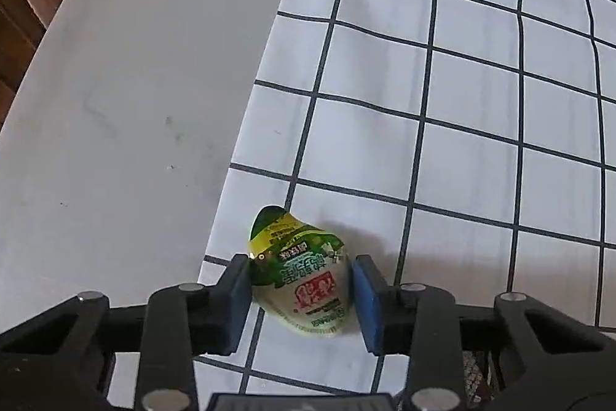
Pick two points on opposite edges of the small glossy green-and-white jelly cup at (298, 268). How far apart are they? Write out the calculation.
Physical size ≈ 3.9 cm
Edges: (297, 218), (301, 332)
Size in the image = √((301 − 297)² + (332 − 218)²) = 114 px
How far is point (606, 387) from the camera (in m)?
0.05
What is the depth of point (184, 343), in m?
0.08
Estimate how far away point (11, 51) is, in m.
0.38
